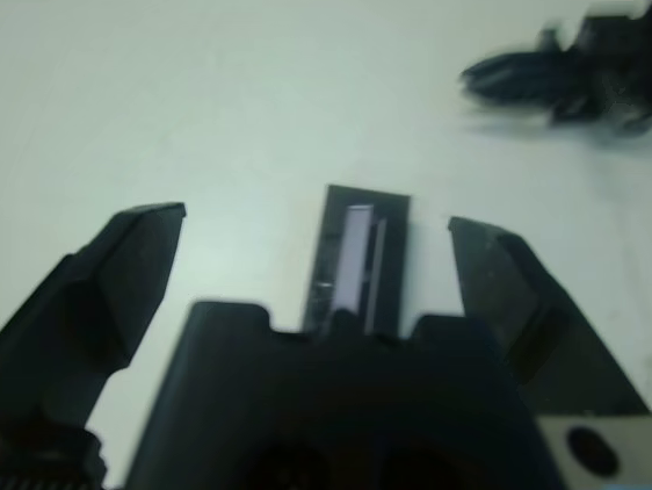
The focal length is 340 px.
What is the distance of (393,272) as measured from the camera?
0.707 feet

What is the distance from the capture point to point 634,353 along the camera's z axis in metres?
0.210

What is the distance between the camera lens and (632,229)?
23.9cm

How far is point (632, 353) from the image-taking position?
0.210 metres

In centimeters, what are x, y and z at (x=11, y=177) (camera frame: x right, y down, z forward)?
(-24.7, -5.3, 25.8)

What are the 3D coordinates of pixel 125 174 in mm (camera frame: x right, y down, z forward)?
(-154, -54, 259)

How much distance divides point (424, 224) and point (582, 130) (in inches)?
5.87

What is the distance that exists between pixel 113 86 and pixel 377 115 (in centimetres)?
23.1

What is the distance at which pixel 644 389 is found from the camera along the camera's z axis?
0.203 meters

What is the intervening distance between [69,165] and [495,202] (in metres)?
0.325

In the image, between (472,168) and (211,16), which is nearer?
(472,168)

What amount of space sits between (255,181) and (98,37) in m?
0.230

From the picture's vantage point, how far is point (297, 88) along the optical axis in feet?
0.956

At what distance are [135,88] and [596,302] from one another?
385 mm

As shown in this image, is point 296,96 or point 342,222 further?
point 296,96

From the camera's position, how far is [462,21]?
12.50 inches

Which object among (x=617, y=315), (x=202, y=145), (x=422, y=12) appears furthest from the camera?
(x=422, y=12)

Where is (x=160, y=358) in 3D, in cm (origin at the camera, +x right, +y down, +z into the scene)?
(-10.1, 6.9, 20.6)

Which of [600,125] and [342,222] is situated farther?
[600,125]

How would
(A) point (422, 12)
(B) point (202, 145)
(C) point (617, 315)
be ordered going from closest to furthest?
(C) point (617, 315), (B) point (202, 145), (A) point (422, 12)

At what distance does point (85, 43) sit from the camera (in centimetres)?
31.3

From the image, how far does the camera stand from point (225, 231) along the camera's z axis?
0.785 ft

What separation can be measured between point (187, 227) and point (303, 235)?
0.273 ft
